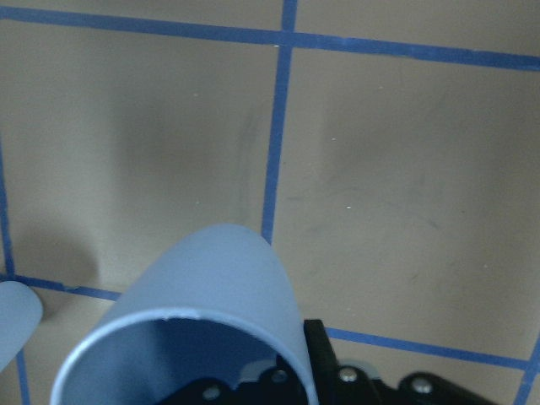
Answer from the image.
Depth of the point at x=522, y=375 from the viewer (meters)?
0.333 meters
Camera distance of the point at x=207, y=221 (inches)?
13.0 inches
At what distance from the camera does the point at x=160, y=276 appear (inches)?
5.3 inches
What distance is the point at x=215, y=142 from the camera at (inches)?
12.1 inches
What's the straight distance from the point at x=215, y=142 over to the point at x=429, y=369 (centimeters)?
27.0 centimeters
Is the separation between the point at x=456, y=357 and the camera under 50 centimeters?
yes
